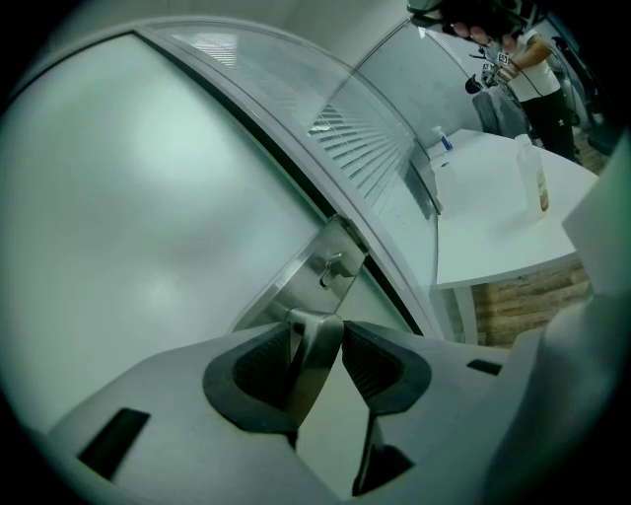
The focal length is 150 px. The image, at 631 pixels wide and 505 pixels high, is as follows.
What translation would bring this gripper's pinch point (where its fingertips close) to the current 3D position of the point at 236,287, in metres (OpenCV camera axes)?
(-0.076, -0.022, 0.007)

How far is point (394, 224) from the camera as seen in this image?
1.009 feet

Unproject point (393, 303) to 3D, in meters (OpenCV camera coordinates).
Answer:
(0.131, 0.087, 0.226)

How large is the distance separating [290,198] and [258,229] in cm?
5.6

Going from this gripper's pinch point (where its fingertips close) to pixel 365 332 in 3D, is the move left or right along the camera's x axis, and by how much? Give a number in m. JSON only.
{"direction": "right", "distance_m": 0.024}

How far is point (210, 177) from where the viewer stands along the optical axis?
0.121m

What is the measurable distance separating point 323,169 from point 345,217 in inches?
2.62

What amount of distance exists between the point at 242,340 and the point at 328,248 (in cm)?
10.6

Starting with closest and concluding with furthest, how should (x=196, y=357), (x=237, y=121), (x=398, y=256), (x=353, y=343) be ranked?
(x=196, y=357) < (x=353, y=343) < (x=237, y=121) < (x=398, y=256)

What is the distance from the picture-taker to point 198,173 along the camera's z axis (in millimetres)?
115

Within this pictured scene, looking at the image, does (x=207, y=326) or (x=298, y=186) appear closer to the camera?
(x=207, y=326)

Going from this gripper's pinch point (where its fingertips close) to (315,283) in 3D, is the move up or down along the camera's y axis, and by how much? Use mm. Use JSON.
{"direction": "up", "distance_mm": 24}

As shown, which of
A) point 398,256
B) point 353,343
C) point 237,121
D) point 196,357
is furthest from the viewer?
point 398,256

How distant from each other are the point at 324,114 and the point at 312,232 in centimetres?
29.9

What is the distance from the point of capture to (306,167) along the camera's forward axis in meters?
0.157

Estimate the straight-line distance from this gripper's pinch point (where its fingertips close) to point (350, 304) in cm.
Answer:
8.4

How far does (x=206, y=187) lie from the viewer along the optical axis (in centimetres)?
11.8

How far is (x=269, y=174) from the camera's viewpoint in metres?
0.160

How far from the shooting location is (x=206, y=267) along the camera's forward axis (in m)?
0.107

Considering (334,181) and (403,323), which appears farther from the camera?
(403,323)

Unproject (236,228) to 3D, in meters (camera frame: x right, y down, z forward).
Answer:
(-0.074, -0.021, 0.128)

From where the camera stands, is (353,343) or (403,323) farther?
(403,323)

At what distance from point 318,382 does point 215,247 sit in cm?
14.0

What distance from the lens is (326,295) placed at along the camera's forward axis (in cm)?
13.8

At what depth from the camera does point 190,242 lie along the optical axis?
0.338ft

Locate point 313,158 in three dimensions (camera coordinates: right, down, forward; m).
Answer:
(-0.004, -0.113, 0.164)

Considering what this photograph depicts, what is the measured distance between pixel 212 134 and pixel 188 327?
0.204 metres
